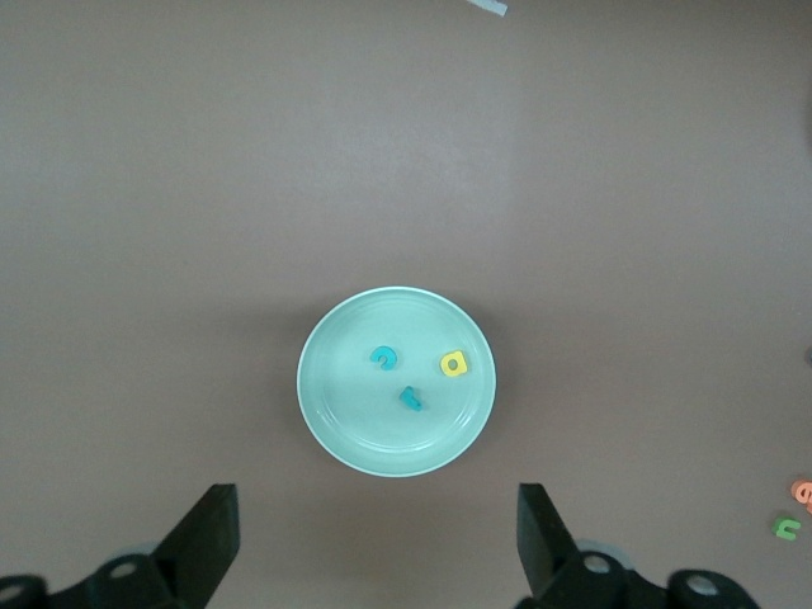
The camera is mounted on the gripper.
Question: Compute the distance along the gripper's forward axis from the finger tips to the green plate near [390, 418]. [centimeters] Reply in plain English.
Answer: Depth-wise, along the approach, the green plate near [390, 418] lies in front of the fingers by 34 cm.

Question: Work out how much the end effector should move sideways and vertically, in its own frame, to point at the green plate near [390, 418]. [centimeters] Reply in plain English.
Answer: To line the gripper up with the green plate near [390, 418] in its own frame, it should move 1 cm to the left and 8 cm down.

